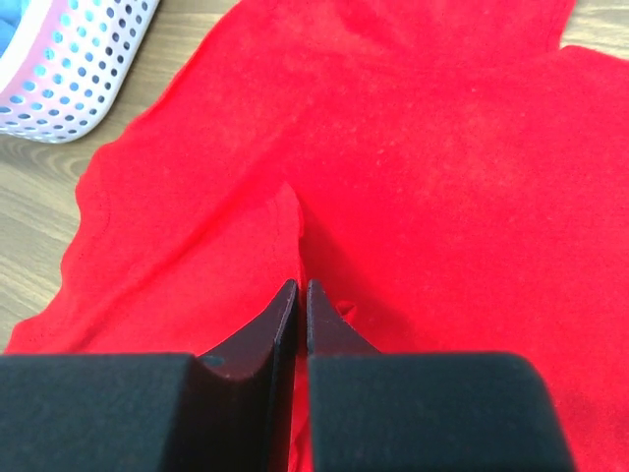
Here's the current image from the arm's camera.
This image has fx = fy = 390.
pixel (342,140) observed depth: 9.1 in
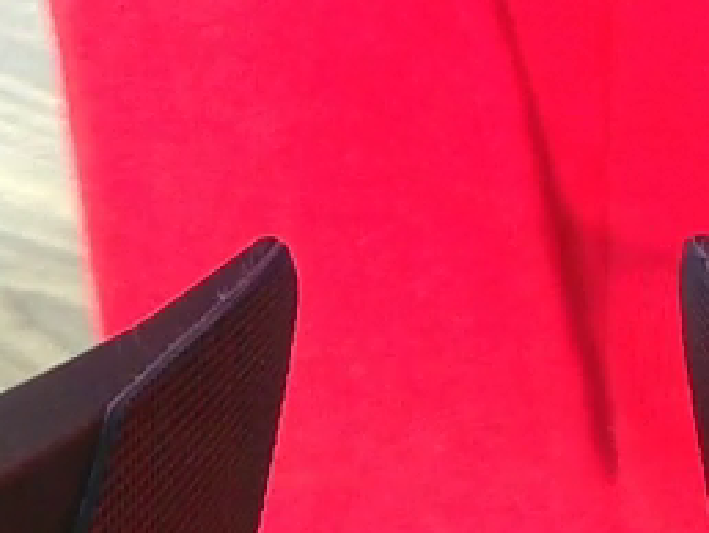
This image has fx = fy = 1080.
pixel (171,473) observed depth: 4.2 in
